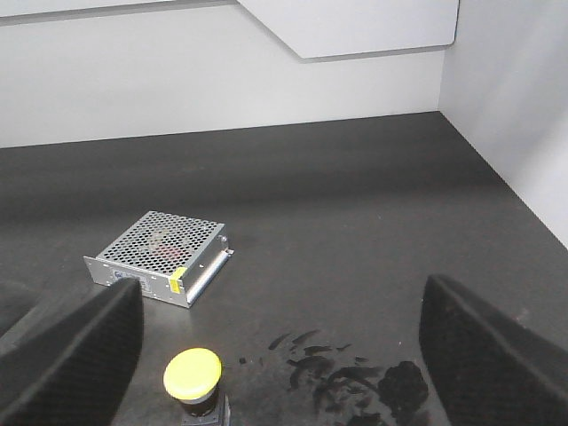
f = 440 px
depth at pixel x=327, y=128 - 82.5 cm
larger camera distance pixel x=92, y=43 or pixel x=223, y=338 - pixel x=92, y=43
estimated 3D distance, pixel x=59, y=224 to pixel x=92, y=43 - 34.3 cm
